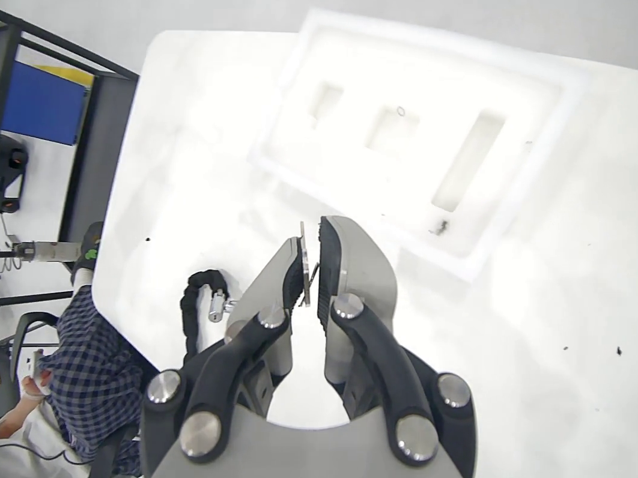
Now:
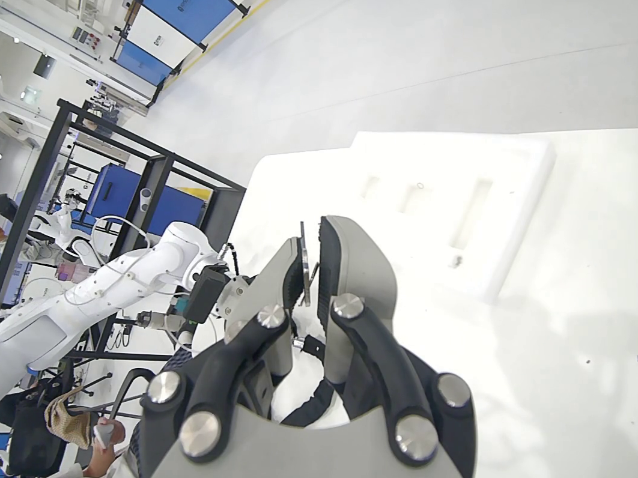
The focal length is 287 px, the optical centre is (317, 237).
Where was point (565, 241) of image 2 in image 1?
[570, 211]
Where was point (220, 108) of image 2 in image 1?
out of view
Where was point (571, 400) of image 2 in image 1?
[541, 383]
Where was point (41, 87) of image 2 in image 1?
out of view
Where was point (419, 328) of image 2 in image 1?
hidden
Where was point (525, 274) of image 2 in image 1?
[516, 246]
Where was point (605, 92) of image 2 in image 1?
[577, 7]
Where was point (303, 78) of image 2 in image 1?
out of view
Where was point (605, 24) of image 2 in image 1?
out of view
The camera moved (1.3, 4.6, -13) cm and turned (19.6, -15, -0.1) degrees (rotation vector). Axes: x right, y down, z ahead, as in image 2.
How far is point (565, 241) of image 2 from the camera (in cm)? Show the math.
In image 1: (570, 211)
Lens distortion: too large to triangulate
Estimated depth ~ 30.7 cm
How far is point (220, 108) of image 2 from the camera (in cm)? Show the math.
In image 1: out of view, so can't triangulate
Estimated depth ~ 300.9 cm
